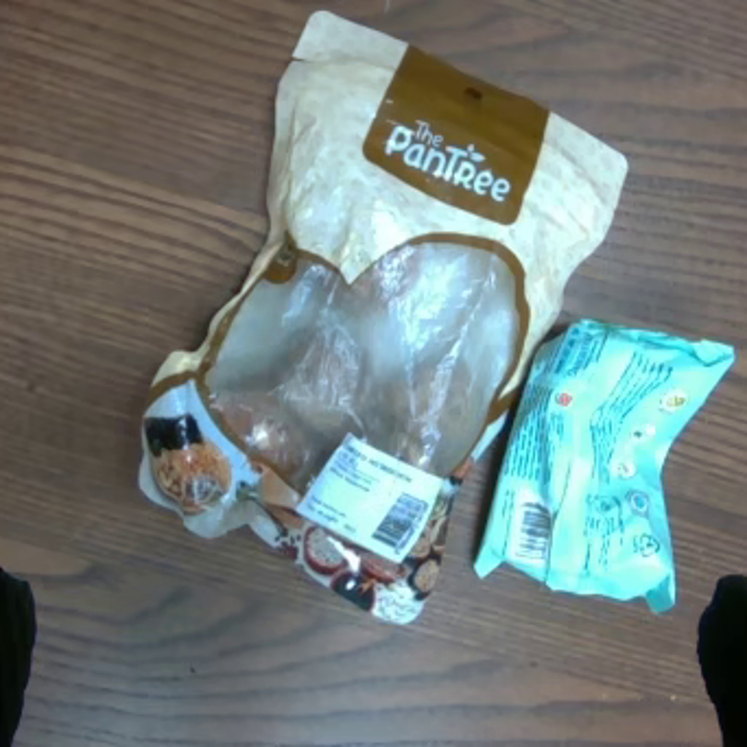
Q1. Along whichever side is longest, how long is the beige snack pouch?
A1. 210 mm.

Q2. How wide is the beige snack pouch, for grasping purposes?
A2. 119 mm.

